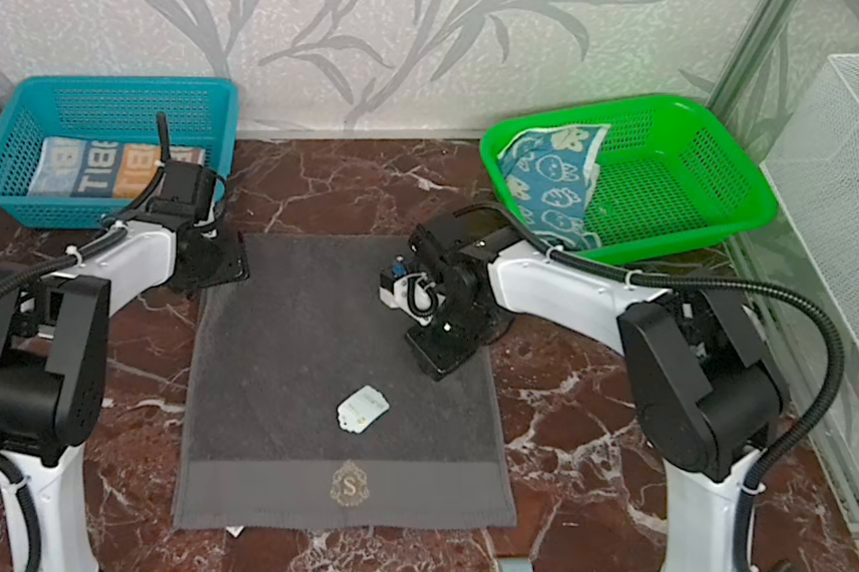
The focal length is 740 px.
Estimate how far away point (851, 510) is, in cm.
87.7
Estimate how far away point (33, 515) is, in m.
0.58
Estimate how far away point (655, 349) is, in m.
0.53
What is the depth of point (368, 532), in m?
0.84
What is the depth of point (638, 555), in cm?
82.7
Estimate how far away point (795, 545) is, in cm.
83.2
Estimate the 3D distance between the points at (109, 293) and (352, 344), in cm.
47.4
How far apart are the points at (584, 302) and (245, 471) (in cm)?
46.6
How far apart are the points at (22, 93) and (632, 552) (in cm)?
106.1
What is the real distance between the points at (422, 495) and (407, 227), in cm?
40.4
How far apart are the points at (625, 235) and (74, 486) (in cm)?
84.8
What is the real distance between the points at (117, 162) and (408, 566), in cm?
72.6
